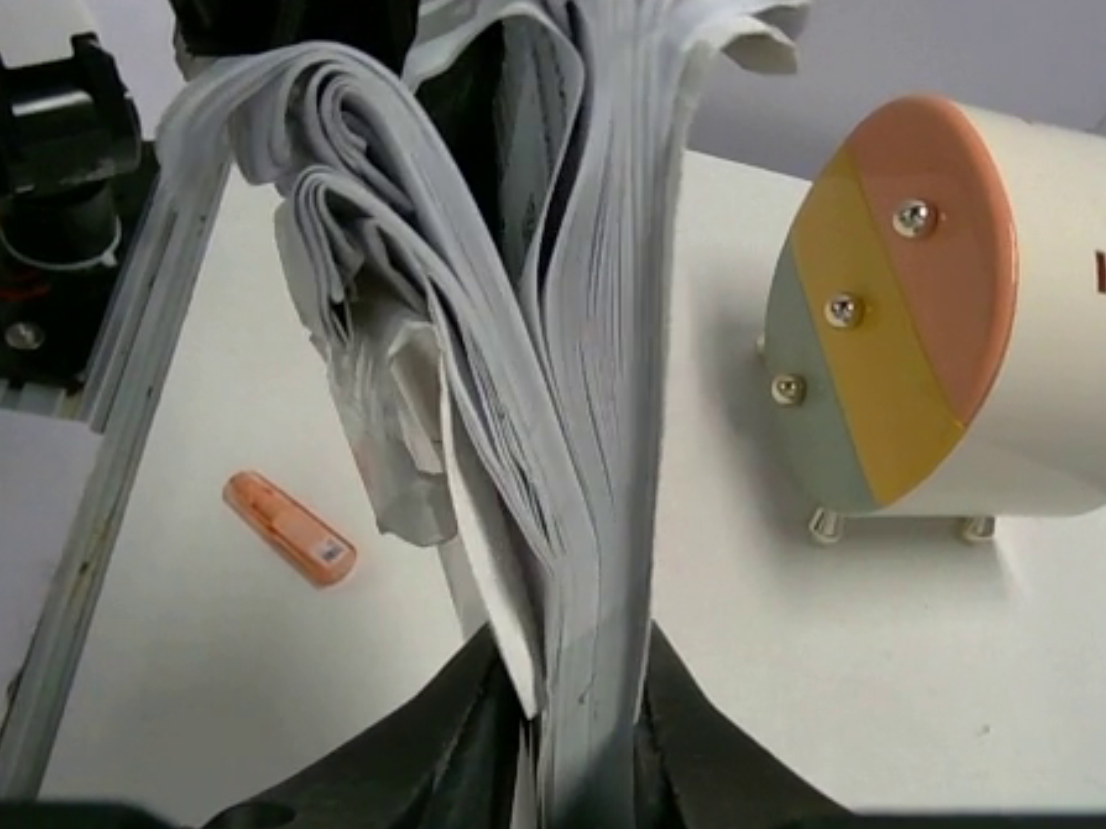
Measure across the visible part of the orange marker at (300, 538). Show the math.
Physical span ≈ 8.6 cm
Opposite edges: (228, 480), (344, 573)
Span in the image = √((344 − 228)² + (573 − 480)²) = 149 px
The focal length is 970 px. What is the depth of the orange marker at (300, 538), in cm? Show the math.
Distance from the camera = focal length × physical span ÷ span in the image = 970 × 8.6 ÷ 149 = 56.0 cm
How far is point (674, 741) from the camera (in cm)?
9.5
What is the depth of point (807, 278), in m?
0.63
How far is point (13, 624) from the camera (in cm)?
47.8
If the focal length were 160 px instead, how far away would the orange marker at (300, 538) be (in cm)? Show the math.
Distance from the camera = focal length × physical span ÷ span in the image = 160 × 8.6 ÷ 149 = 9.2 cm
